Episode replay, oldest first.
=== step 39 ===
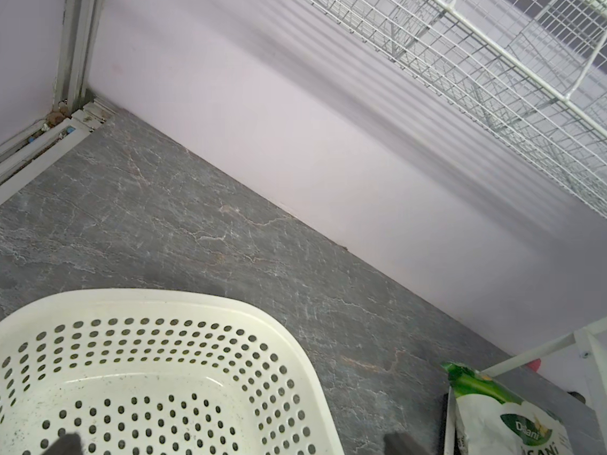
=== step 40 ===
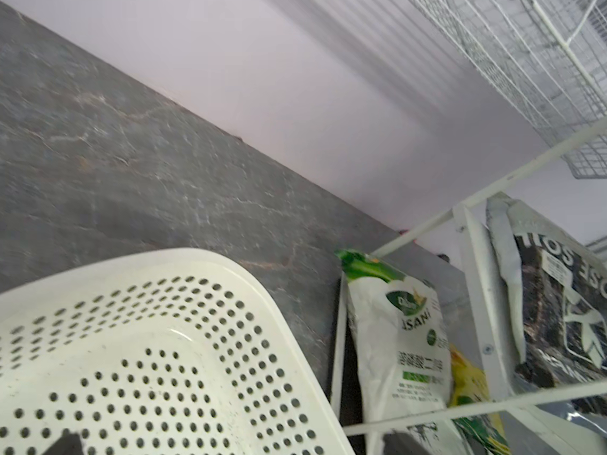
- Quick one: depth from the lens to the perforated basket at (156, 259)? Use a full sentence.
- The camera sees the perforated basket at (156, 259) at a depth of 22.2cm.
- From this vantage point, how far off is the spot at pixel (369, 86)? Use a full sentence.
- The camera is separated from the spot at pixel (369, 86) by 50.6cm.
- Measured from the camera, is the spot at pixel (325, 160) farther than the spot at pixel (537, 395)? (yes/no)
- Yes.
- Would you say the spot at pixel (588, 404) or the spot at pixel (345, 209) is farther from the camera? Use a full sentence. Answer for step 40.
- Of the spot at pixel (588, 404) and the spot at pixel (345, 209), the one with the larger depth is the spot at pixel (345, 209).
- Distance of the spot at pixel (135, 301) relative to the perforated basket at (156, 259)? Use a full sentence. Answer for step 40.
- The vector from the perforated basket at (156, 259) to the spot at pixel (135, 301) has a length of 4.2cm.
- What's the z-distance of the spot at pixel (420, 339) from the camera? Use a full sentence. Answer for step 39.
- Seen from the camera, the spot at pixel (420, 339) lies at a depth of 56.4cm.
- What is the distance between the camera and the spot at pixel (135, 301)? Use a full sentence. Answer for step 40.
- The z-distance from the camera to the spot at pixel (135, 301) is 23.9cm.
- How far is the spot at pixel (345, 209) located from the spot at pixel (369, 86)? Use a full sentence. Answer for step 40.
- The actual distance between the spot at pixel (345, 209) and the spot at pixel (369, 86) is close to 18.7cm.
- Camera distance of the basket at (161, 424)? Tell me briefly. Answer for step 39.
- The camera depth at the basket at (161, 424) is 27.3cm.
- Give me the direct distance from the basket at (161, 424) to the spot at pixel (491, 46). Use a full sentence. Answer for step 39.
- The distance of the basket at (161, 424) from the spot at pixel (491, 46) is about 36.2cm.
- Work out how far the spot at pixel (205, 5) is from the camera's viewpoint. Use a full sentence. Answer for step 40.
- Looking through the camera, the spot at pixel (205, 5) is about 39.3cm away.
